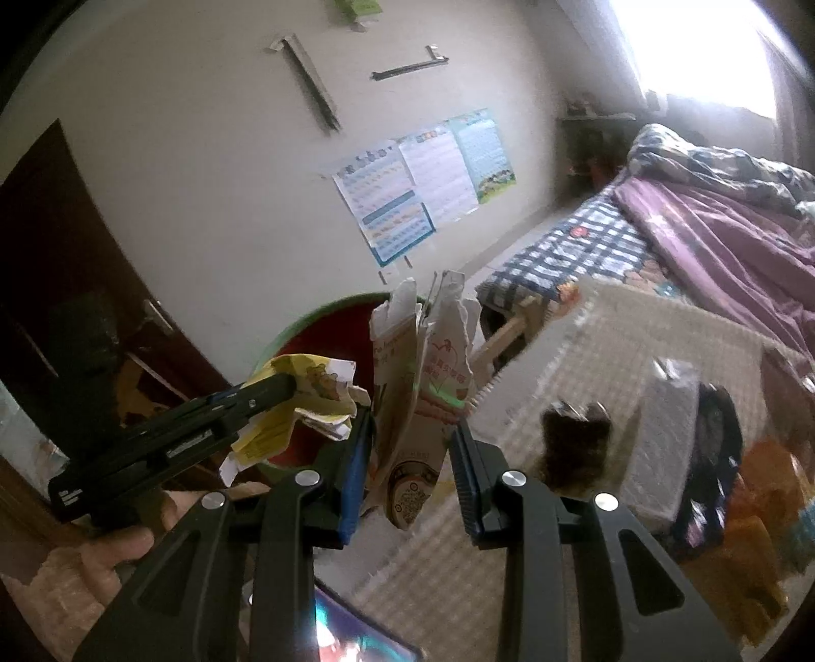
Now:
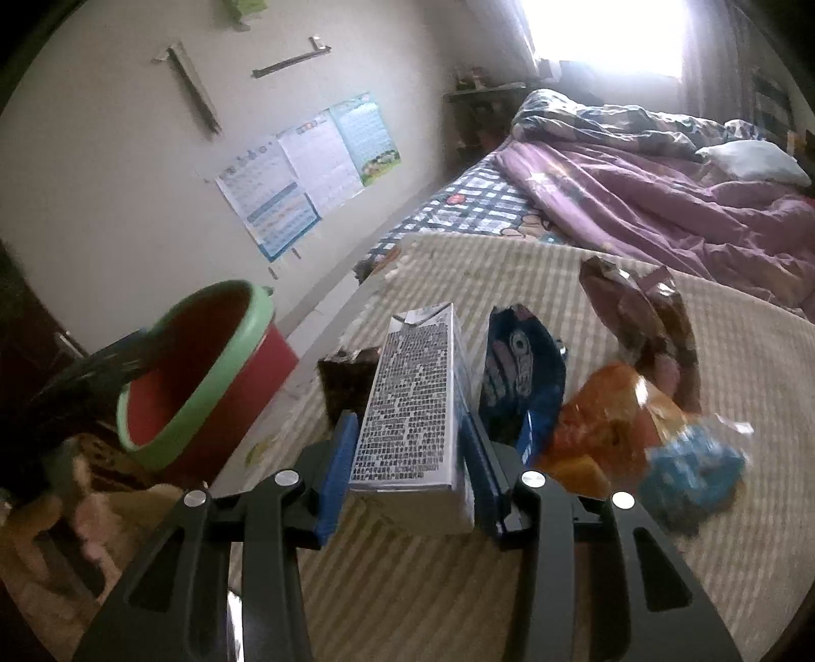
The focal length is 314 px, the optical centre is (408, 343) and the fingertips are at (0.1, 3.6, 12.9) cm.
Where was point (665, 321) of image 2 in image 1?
[808, 410]
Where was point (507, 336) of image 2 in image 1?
[707, 411]
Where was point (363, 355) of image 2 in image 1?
[593, 412]
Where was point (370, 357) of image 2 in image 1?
[597, 414]
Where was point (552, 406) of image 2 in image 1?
[730, 473]
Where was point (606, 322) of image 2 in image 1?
[768, 403]
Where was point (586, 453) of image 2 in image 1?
[755, 514]
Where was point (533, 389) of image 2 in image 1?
[719, 459]
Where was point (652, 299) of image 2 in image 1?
[805, 391]
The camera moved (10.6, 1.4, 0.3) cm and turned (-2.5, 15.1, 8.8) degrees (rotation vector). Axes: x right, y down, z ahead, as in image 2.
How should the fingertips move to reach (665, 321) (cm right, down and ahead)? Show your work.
Match in image 1: (808, 410)
Lens distortion: too large to triangulate
Depth ≈ 12.8 cm
Right of the camera ≈ 14.0 cm
Down from the camera ≈ -1.2 cm
From the fingertips = (right, down, depth) - fingertips = (14.0, -1.2, 12.8) - (0.1, 3.6, 12.9) = (13.9, -4.8, -0.1) cm
If I closed now, would that point be between the fingertips? no
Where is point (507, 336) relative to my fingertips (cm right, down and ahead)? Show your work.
Match in image 1: (707, 411)
Lens distortion: too large to triangulate
Depth ≈ 17.1 cm
Right of the camera = (x - centre x) * depth / focal length = (507 - 408) * 17.1 / 314 = 5.4 cm
Down from the camera = (y - centre y) * depth / focal length = (336 - 343) * 17.1 / 314 = -0.4 cm
From the fingertips = (right, down, depth) - fingertips = (5.4, -0.4, 17.1) - (0.1, 3.6, 12.9) = (5.3, -4.0, 4.2) cm
If I closed now, would that point be between the fingertips? no
